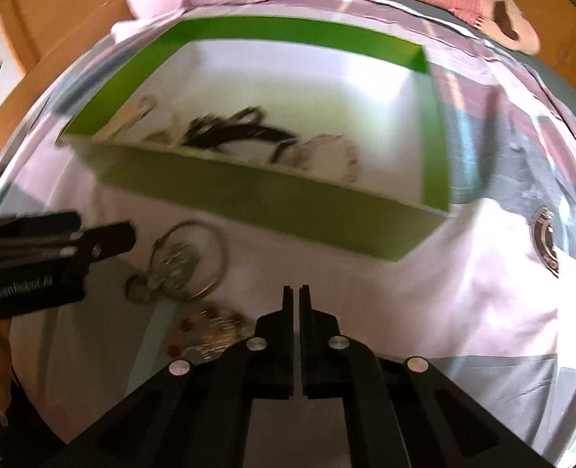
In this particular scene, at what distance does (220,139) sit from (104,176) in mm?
115

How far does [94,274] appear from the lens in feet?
0.543

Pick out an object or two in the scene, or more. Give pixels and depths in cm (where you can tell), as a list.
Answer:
- hoop [194,258]
- box [259,191]: 13.2 cm
- brown bead bracelet [206,327]

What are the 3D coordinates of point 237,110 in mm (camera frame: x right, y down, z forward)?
(-51, -123, 229)

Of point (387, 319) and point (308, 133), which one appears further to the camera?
point (308, 133)

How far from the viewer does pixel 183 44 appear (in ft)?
0.752

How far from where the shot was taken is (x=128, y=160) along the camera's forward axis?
139 mm

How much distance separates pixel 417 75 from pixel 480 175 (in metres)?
0.116

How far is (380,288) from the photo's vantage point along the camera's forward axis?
6.30 inches

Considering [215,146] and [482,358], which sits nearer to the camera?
[482,358]

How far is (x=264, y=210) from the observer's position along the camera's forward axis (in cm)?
15.1

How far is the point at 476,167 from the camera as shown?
198 millimetres

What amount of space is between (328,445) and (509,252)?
0.214 metres

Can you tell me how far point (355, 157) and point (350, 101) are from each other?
8.3 cm

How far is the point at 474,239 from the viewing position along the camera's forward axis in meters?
0.160

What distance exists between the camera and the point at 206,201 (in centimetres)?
16.4

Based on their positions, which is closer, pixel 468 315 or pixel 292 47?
pixel 468 315

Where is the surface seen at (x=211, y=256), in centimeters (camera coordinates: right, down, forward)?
(-5.3, 1.6, 17.2)
